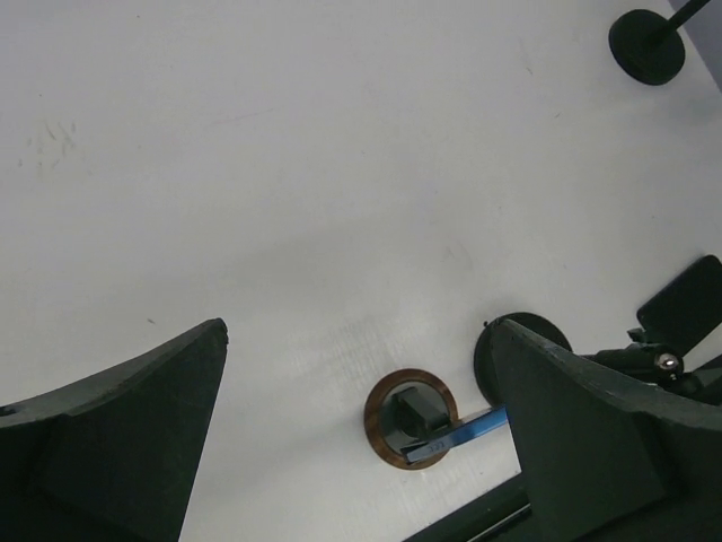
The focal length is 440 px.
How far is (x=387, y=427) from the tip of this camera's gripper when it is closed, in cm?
28.8

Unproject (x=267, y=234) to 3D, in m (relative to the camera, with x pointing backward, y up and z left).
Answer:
(-0.440, 0.043, 0.095)

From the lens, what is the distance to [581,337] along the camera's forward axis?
1.599 ft

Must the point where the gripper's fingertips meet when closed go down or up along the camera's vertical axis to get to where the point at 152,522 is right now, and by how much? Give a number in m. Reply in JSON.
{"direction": "down", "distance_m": 0.038}

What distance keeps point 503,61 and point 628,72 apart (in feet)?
0.620

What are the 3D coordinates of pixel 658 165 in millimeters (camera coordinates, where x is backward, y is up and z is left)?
(-567, 146, -382)

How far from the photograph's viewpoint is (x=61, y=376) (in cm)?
37.4

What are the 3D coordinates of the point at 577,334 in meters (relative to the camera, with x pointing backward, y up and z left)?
(-0.487, -0.063, -0.236)

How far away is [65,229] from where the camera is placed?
401 mm

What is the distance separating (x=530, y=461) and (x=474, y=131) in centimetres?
46.7

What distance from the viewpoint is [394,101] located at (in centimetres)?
50.5

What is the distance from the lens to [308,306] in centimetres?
43.2

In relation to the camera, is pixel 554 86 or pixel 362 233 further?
pixel 554 86

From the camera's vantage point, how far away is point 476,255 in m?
0.482

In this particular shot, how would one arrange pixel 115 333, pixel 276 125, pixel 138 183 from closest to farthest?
pixel 115 333, pixel 138 183, pixel 276 125

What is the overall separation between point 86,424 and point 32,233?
0.411 meters

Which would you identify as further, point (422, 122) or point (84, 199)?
point (422, 122)

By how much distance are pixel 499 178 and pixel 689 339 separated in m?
0.291

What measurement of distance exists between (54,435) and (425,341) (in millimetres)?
398

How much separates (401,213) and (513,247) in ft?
0.441

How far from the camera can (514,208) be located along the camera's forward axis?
19.96 inches

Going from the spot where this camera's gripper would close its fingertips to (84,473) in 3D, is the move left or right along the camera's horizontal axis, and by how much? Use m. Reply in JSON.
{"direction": "left", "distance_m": 0.046}

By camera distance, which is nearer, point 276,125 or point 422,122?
point 276,125

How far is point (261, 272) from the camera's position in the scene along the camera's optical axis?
0.430m

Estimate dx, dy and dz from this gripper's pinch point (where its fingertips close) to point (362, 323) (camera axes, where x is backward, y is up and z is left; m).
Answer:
(-0.290, -0.028, -0.001)

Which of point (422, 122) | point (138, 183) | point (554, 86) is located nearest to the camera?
point (138, 183)

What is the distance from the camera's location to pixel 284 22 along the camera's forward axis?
19.64 inches
